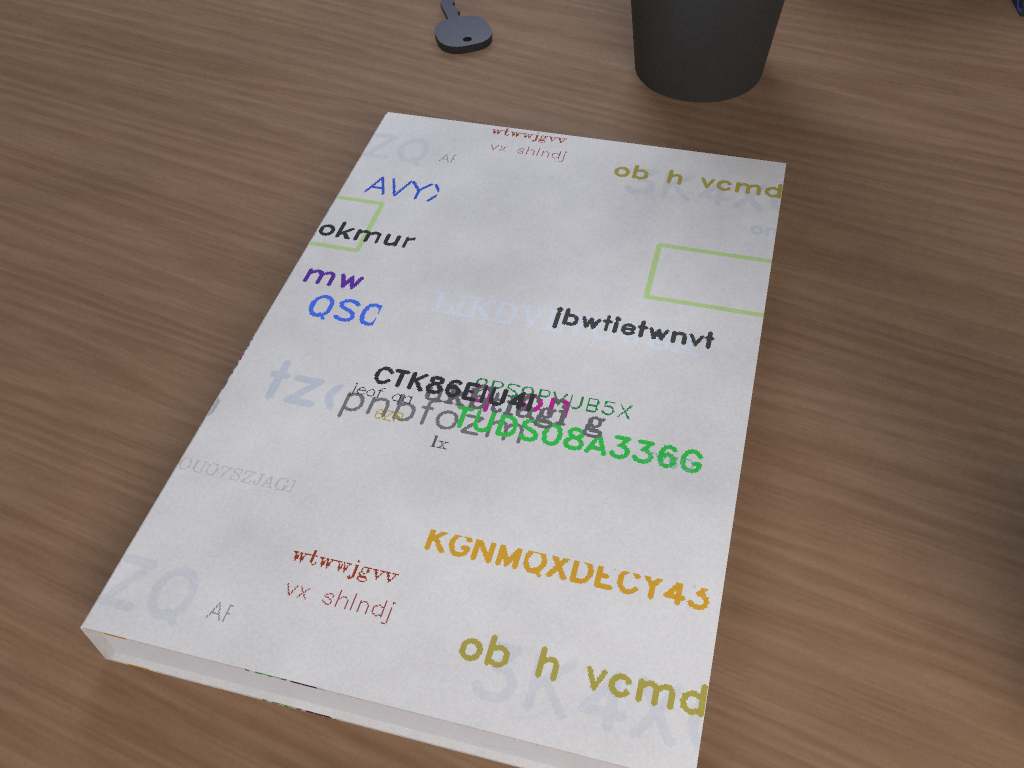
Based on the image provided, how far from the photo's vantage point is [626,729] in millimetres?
218

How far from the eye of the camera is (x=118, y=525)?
0.280 metres

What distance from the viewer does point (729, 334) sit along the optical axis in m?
0.293

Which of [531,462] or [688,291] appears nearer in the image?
[531,462]

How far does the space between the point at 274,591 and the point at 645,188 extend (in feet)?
0.608

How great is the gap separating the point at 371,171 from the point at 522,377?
112 mm

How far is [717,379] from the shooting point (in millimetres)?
282

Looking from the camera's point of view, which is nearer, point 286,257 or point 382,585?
point 382,585

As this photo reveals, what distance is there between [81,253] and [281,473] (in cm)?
14.9

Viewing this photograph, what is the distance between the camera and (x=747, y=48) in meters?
0.384

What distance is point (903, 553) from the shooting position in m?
0.264

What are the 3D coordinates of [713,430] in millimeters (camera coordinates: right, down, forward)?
(56, 13, 270)

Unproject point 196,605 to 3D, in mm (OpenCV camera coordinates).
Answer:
(-78, 55, 242)

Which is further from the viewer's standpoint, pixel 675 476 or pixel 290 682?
pixel 675 476

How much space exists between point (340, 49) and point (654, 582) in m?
0.302

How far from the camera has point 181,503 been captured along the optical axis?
0.261 meters

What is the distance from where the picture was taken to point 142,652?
24.8 centimetres
